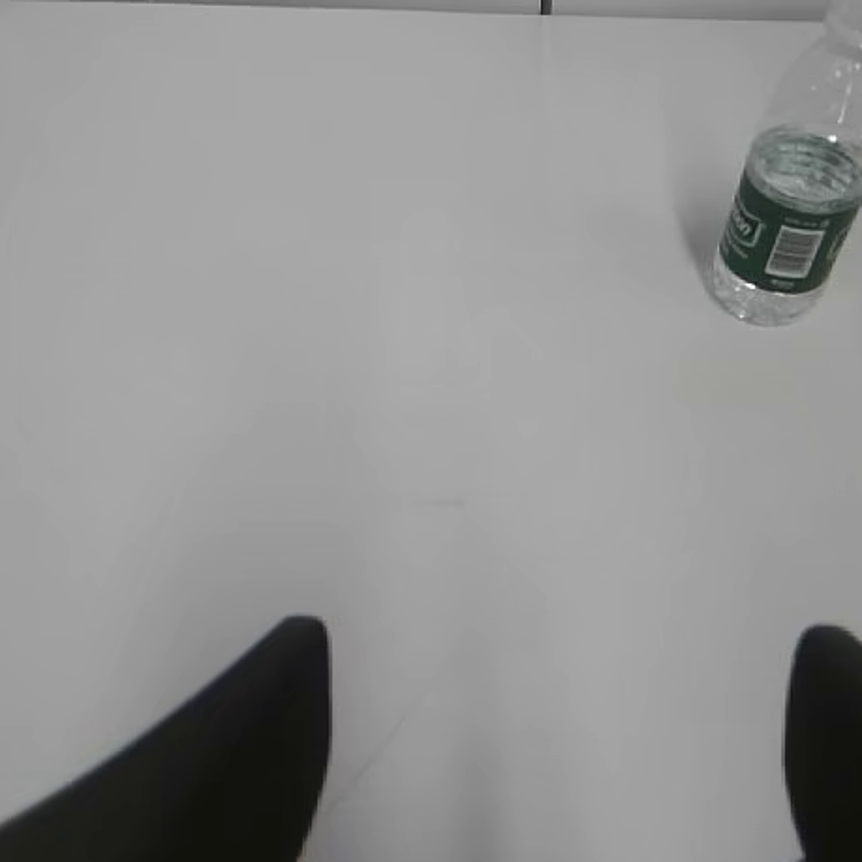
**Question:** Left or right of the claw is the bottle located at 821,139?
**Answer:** That's right.

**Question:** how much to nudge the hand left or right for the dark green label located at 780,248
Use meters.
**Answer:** Around 0.105 m right.

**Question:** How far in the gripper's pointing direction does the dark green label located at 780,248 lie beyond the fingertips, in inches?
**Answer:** 13.7 in.

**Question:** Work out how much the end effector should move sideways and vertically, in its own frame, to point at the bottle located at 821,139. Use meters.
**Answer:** The gripper should go 0.116 m right and 0.044 m up.

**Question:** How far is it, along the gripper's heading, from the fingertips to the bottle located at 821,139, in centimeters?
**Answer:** Still 33.6 cm.

